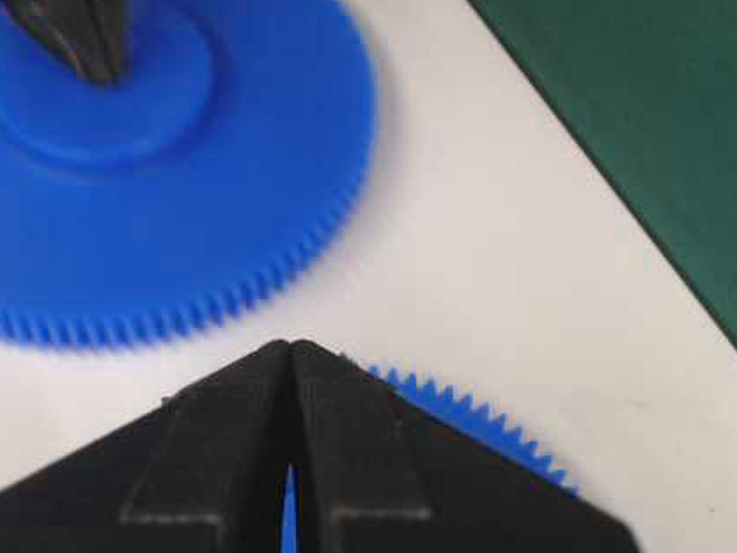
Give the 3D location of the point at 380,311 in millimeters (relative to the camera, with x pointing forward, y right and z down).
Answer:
(314, 3, 9)

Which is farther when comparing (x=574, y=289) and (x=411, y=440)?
(x=574, y=289)

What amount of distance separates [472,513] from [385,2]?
0.298m

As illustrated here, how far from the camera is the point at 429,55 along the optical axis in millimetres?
356

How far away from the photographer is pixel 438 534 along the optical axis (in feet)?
0.277

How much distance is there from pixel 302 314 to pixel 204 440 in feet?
0.694

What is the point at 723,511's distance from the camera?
28.1 cm

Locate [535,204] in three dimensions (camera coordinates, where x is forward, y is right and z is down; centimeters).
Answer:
(32.8, 4.7, -2.0)

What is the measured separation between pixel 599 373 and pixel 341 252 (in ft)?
0.255

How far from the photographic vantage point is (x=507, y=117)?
343 millimetres

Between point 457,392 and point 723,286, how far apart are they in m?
0.078

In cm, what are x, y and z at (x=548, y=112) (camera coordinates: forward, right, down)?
(34.4, 5.2, -4.8)

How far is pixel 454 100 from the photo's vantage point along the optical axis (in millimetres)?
348

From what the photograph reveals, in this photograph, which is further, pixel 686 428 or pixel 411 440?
pixel 686 428

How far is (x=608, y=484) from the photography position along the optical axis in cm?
28.6

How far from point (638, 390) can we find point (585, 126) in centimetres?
8.7

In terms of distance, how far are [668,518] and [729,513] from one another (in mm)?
14

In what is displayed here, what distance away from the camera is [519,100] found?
346 mm

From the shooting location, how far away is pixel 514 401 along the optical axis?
0.299 m

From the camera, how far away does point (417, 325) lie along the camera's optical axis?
0.311m

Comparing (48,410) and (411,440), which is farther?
(48,410)
